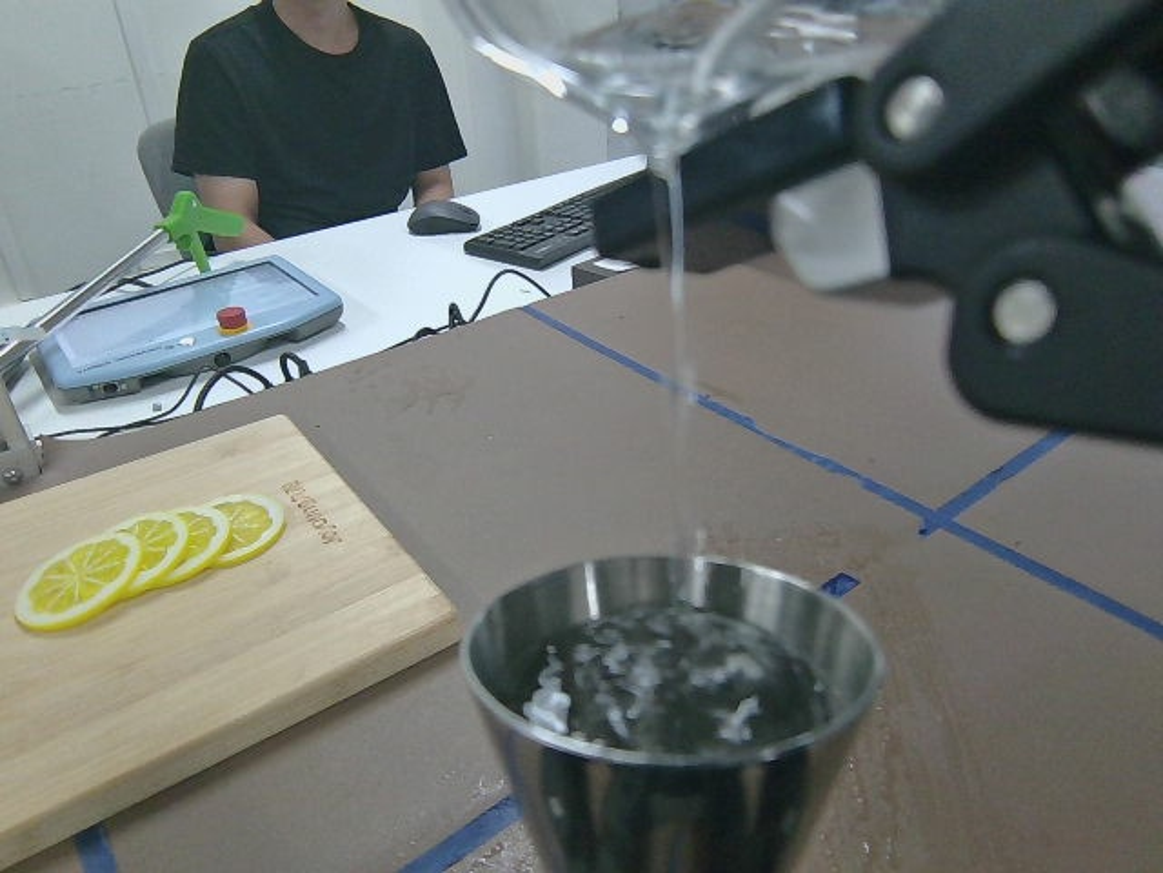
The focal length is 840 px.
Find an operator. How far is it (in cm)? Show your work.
Location: (318, 110)
Edge pixels: (174, 131), (451, 109)
Size in pixels = sqrt((451 - 174)^2 + (131 - 109)^2) = 278 px
Real size ≈ 49.4 cm
Distance = focal length * real size / size in pixels = 840 * 49.4 / 278 = 149.3 cm
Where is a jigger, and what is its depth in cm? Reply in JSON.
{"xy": [673, 719], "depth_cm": 11.5}
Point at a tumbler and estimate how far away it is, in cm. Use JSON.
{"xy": [691, 44], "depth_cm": 9.5}
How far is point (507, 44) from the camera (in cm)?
11.2
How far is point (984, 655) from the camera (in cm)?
36.2
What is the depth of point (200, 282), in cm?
103.1
